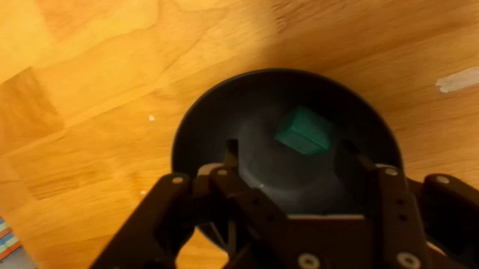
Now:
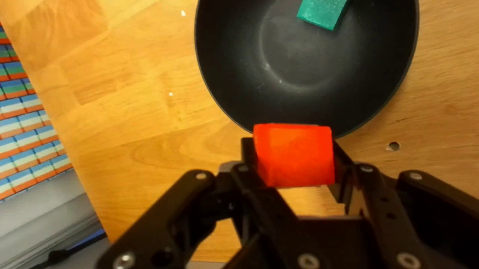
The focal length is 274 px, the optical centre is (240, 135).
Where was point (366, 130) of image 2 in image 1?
hidden
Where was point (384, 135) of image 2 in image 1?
hidden
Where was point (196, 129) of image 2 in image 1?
hidden
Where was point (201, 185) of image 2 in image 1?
on the gripper
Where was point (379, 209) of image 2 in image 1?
on the gripper
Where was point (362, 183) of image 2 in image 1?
on the gripper
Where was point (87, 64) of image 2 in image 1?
[41, 160]
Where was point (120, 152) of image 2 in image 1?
[88, 246]
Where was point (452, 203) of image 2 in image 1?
on the gripper
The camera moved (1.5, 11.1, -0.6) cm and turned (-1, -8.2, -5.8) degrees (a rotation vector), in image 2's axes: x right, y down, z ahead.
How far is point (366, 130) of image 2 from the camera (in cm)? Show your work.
Match in image 1: hidden, so can't triangulate
Depth by eye ≈ 26.7 cm
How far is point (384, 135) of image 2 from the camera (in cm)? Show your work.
Match in image 1: hidden, so can't triangulate
Depth by eye ≈ 26.2 cm
